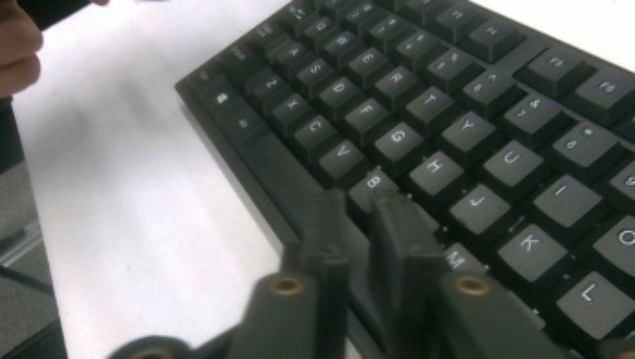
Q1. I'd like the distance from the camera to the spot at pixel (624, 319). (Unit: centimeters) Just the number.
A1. 9.3

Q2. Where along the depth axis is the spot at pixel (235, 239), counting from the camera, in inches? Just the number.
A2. 6.4

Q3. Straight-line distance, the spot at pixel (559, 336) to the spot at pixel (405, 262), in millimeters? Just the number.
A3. 60

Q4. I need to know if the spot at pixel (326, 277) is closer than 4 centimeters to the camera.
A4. No

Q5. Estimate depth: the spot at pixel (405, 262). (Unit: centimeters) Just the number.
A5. 7.1

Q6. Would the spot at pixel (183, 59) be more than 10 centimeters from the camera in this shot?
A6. Yes

